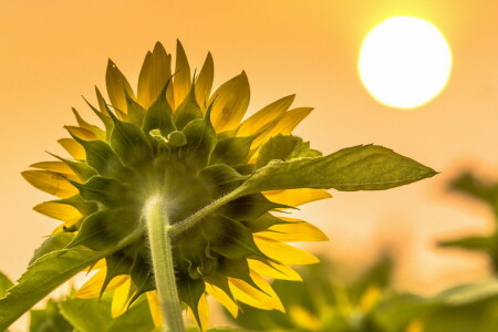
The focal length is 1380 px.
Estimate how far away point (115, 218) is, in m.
0.86
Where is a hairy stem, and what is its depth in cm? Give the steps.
Position in the image: (203, 213)
Edges: (170, 234), (240, 188)
Span in pixels = √((240 - 170)² + (234 - 188)²) = 84 px
Real span ≈ 4.8 cm
Distance from the camera = focal length · real span / span in pixels = 1380 · 4.8 / 84 = 78.9 cm
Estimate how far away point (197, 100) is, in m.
0.92
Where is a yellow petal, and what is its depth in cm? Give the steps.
Position in the image: (293, 231)
Edges: (257, 232), (328, 237)
Span in pixels = √((328 - 257)² + (237 - 232)²) = 71 px
Real span ≈ 4.7 cm
Distance from the camera = focal length · real span / span in pixels = 1380 · 4.7 / 71 = 91.4 cm
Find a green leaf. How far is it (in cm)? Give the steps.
Position in the image: (340, 172)
Edges: (238, 189), (435, 172)
Span in pixels = √((435 - 238)² + (189 - 172)²) = 198 px
Real span ≈ 10.9 cm
Distance from the camera = focal length · real span / span in pixels = 1380 · 10.9 / 198 = 76.0 cm
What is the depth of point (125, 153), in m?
0.88
